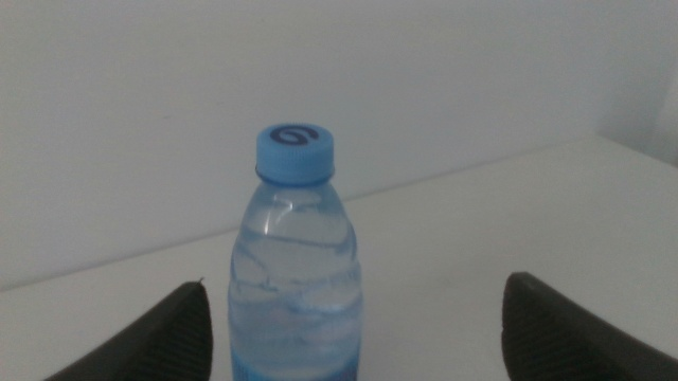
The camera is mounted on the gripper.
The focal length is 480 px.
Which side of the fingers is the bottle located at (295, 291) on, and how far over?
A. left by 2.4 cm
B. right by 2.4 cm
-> A.
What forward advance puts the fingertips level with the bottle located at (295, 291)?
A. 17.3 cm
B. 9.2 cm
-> B.
